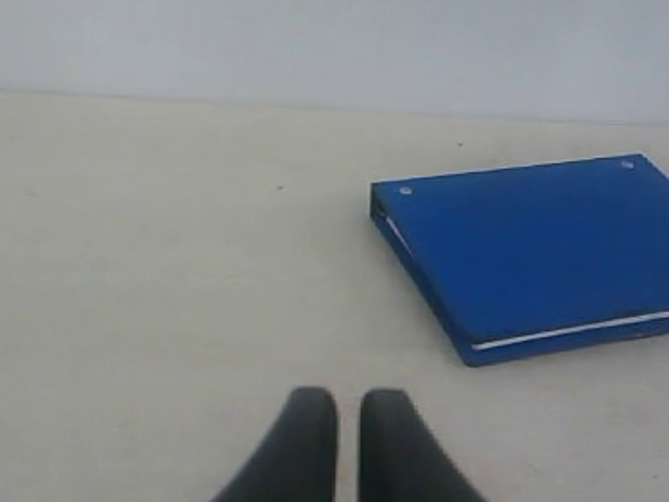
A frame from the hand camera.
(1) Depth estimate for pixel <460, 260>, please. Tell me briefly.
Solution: Roughly 47.6 centimeters.
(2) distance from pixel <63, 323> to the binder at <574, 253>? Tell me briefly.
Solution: Close to 27.2 centimeters.
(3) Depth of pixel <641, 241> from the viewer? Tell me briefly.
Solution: About 49.1 centimeters.
